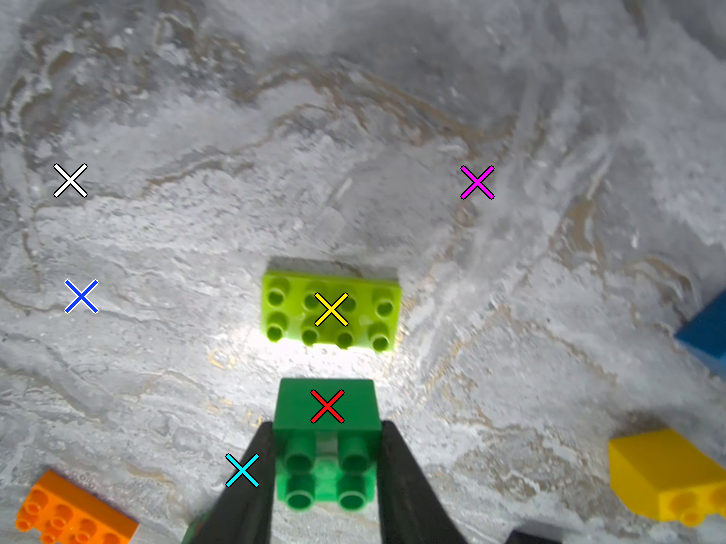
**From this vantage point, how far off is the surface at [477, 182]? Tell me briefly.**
The depth is 5.4 inches.

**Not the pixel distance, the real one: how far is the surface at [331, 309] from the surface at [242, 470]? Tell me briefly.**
Close to 2.9 inches.

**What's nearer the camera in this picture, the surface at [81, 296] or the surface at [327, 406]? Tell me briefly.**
The surface at [327, 406], I think.

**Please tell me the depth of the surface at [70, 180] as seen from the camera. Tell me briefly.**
Estimated at 4.9 inches.

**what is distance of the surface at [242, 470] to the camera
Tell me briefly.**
2.8 inches from the camera.

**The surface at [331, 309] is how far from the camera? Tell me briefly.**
The camera is 5.4 inches from the surface at [331, 309].

